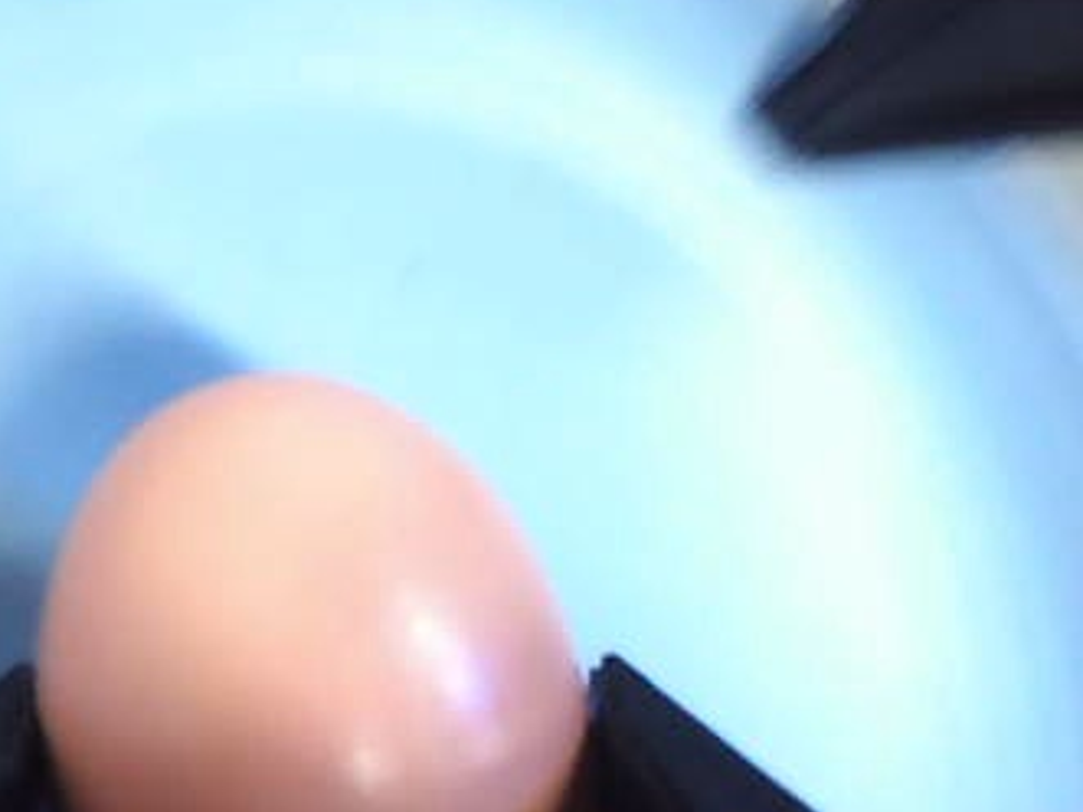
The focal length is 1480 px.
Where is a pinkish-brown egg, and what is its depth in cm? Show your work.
Location: (312, 689)
Edge pixels: (55, 756), (585, 737)
Apparent size = √((585 - 55)² + (756 - 737)²) = 530 px
True size ≈ 4.2 cm
Depth = focal length × true size / apparent size = 1480 × 4.2 / 530 = 11.7 cm
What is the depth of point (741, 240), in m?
0.224
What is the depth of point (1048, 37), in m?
0.151
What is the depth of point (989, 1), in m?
0.151
